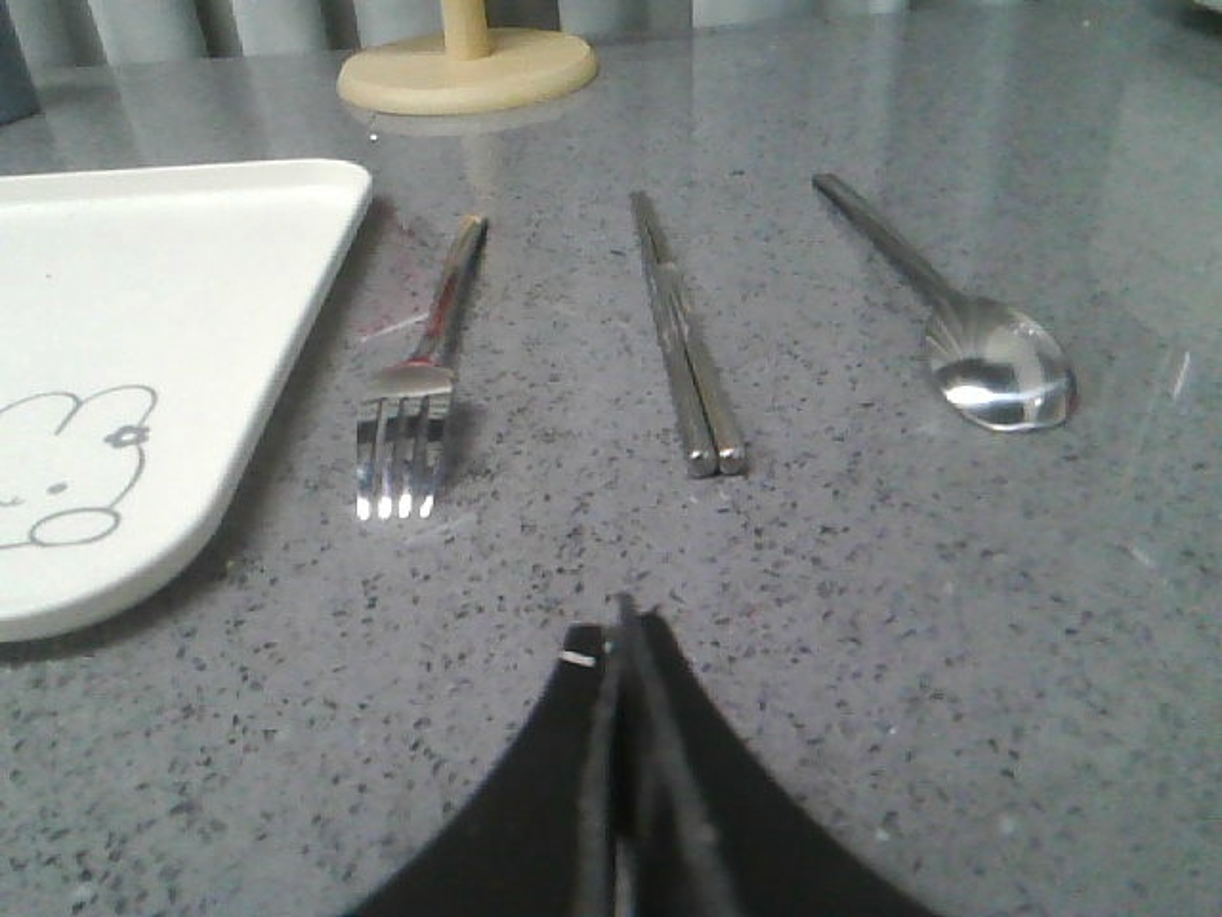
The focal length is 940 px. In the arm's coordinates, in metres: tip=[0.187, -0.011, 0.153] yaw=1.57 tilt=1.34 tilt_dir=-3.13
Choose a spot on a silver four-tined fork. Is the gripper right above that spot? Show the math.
Silver four-tined fork: at (419, 375)
Going straight down, the gripper lands at: (658, 910)
Offset right in the picture ≈ -0.054 m
Offset up in the picture ≈ 0.136 m
Picture right, in the arm's axes = (cos(yaw), sin(yaw)) = (cos(1.57), sin(1.57)) = (0.001, 1.000)
Picture up, in the arm's axes = (-sin(yaw), cos(yaw)) = (-1.000, 0.001)
Move = offset right × picture right + offset up × picture up = -0.054 × (0.001, 1.000) + 0.136 × (-1.000, 0.001) = (-0.136, -0.054) m
Goal = tip + move = (0.187, -0.011) + (-0.136, -0.054) = (0.051, -0.065) m
Distance to move = √((-0.136)² + (-0.054)²) = 0.146 m
Lined up (within 0.02 m)? 0.146 ≥ 0.02, so no
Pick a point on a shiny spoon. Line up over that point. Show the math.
Shiny spoon: at (955, 325)
Going straight down, the gripper lands at: (658, 910)
Offset right in the picture ≈ 0.097 m
Offset up in the picture ≈ 0.172 m
Picture right, in the arm's axes = (cos(yaw), sin(yaw)) = (cos(1.57), sin(1.57)) = (0.001, 1.000)
Picture up, in the arm's axes = (-sin(yaw), cos(yaw)) = (-1.000, 0.001)
Move = offset right × picture right + offset up × picture up = 0.097 × (0.001, 1.000) + 0.172 × (-1.000, 0.001) = (-0.172, 0.097) m
Goal = tip + move = (0.187, -0.011) + (-0.172, 0.097) = (0.015, 0.086) m
Distance to move = √((-0.172)² + 0.097²) = 0.197 m
Already lined up (within 0.02 m)? 0.197 ≥ 0.02, so no
